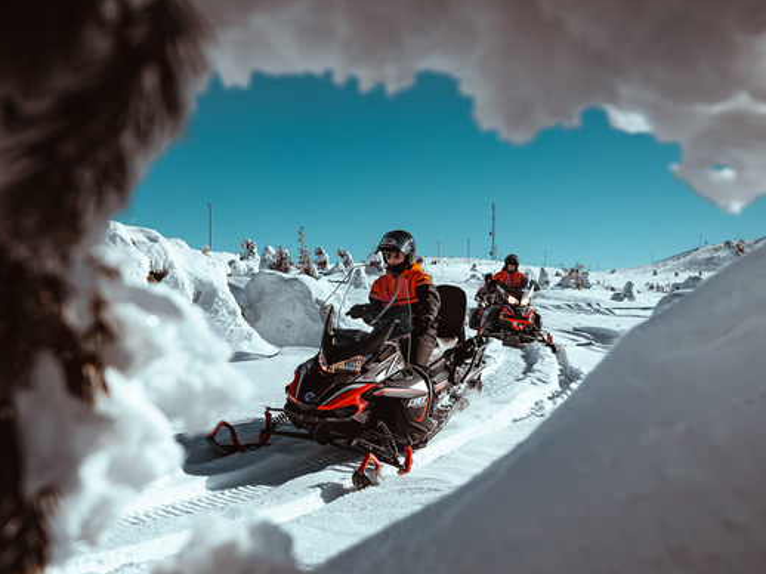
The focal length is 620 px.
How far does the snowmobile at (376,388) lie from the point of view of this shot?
427 centimetres or so.
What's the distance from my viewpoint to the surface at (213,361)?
158 centimetres or so.
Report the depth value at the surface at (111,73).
Depth: 130 centimetres.
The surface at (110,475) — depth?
Close to 148 centimetres.
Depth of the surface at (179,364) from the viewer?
Looks like 157 centimetres.
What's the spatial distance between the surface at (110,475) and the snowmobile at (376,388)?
About 290 centimetres.
